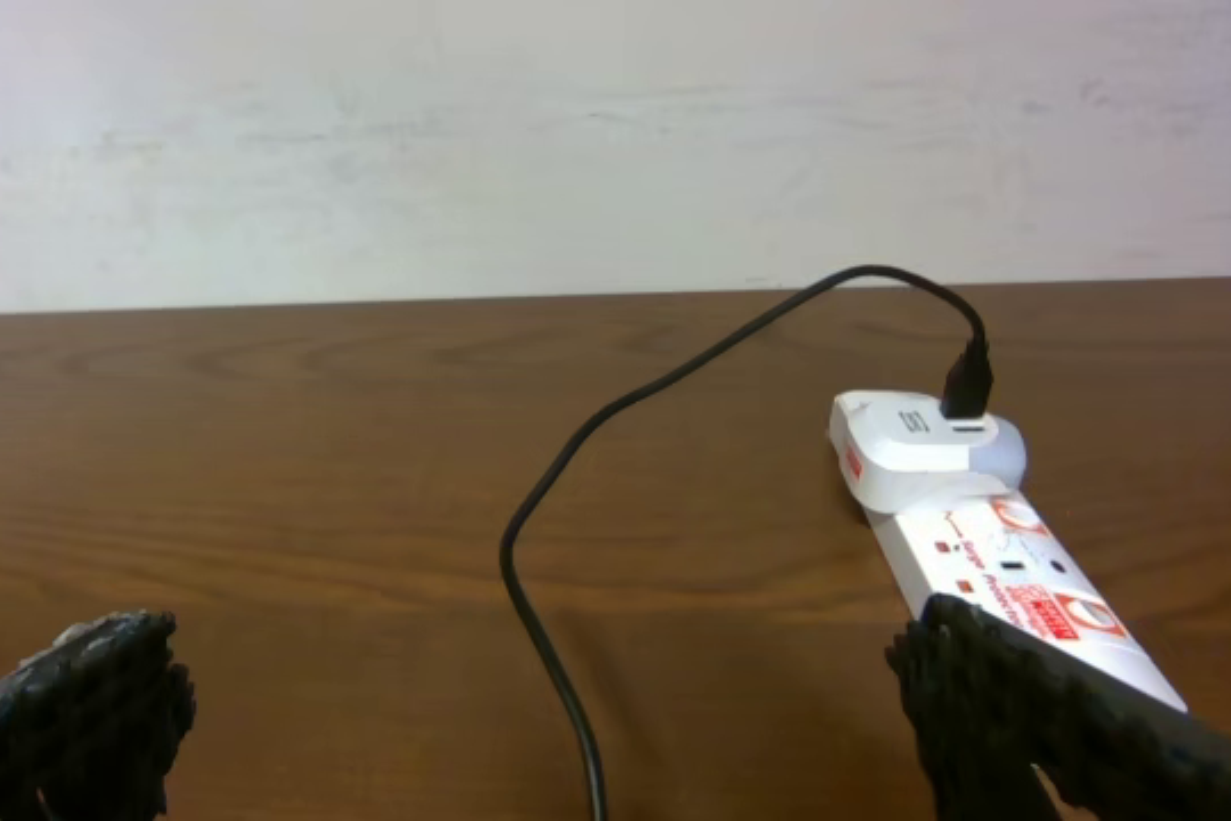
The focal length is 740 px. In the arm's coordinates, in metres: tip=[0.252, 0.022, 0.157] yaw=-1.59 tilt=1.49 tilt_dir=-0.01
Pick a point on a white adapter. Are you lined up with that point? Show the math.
White adapter: pixel (928, 466)
Where the gripper would land if lowered vertically: below the image
Error right in the image ≈ 0.158 m
Error up in the image ≈ 0.191 m
Image right, in the arm's axes = (cos(yaw), sin(yaw)) = (cos(-1.59), sin(-1.59)) = (-0.019, -1.000)
Image up, in the arm's axes = (-sin(yaw), cos(yaw)) = (1.000, -0.019)
Move = error right * image right + error up * image up = 0.158 * (-0.019, -1.000) + 0.191 * (1.000, -0.019) = (0.188, -0.162) m
Goal = tip + move = (0.252, 0.022) + (0.188, -0.162) = (0.440, -0.140) m
Length of the move = sqrt(0.188^2 + (-0.162)^2) = 0.248 m
Lined up (within 0.02 m)? 0.248 >= 0.02, so no
